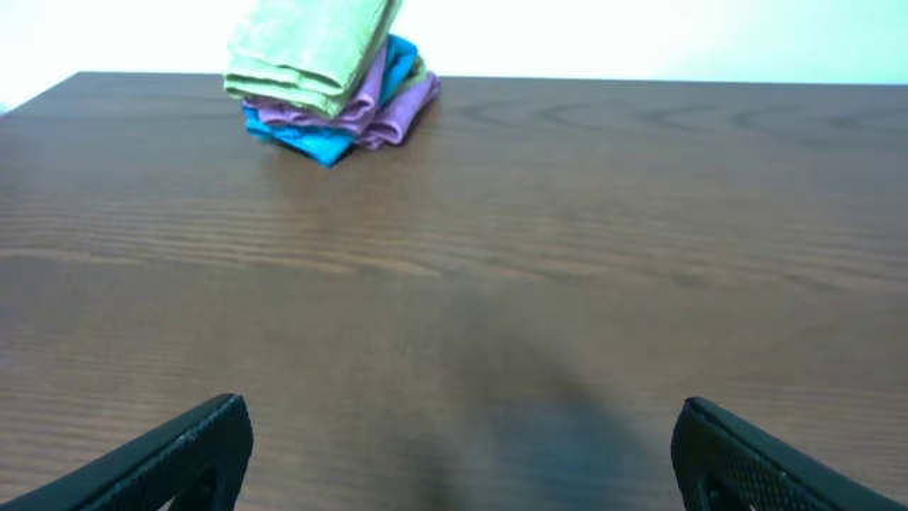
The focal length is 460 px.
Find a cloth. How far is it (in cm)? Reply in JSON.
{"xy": [304, 43], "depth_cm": 36.5}
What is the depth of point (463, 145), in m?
0.455
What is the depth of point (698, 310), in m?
0.299
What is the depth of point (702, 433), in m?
0.085
